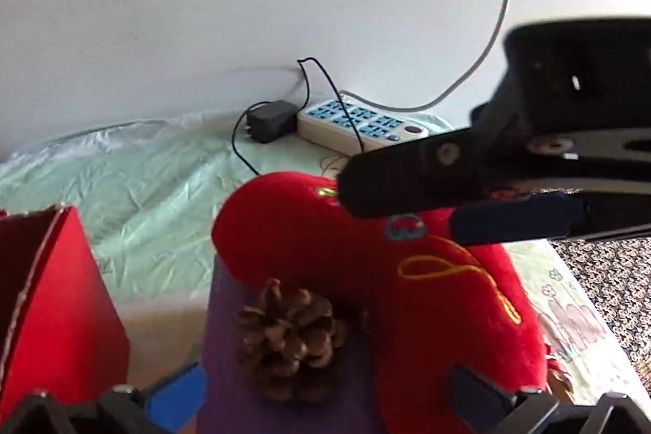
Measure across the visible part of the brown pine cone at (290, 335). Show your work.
Real size ≈ 5.0 cm
Edge pixels: (276, 401), (300, 289)
Size in the image = √((300 − 276)² + (401 − 289)²) = 115 px
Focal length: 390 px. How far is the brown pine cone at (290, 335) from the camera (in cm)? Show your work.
Distance = focal length × real size ÷ size in the image = 390 × 5.0 ÷ 115 = 17.0 cm
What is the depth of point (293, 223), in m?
0.192
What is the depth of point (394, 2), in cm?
47.4
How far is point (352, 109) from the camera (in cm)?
51.3
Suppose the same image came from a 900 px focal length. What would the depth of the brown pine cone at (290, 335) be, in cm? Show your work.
Distance = focal length × real size ÷ size in the image = 900 × 5.0 ÷ 115 = 39.1 cm
